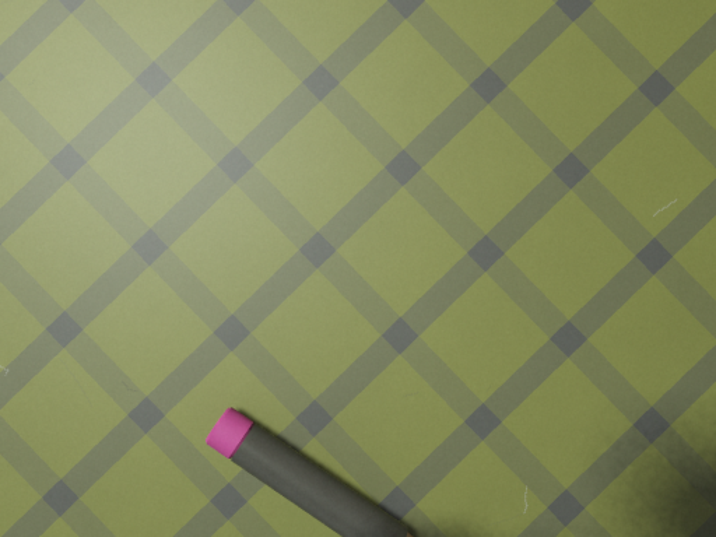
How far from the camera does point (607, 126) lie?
9.28 inches

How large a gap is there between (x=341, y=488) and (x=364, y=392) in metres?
0.036

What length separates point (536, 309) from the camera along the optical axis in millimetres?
235

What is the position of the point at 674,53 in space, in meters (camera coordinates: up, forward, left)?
(0.083, 0.236, -0.122)

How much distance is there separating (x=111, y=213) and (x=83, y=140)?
0.030 meters

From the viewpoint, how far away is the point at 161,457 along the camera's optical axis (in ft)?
0.772

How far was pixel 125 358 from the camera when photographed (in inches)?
9.28

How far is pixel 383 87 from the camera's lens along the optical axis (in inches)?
9.30

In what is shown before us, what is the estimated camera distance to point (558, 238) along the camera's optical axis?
0.235 meters

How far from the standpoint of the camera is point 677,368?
0.235m

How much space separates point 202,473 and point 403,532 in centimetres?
7.9

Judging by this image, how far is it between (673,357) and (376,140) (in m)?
0.141

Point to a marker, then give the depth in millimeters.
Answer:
[299,478], 220 millimeters

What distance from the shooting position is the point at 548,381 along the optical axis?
0.235 meters

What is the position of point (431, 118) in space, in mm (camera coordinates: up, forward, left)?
(58, 236, -28)
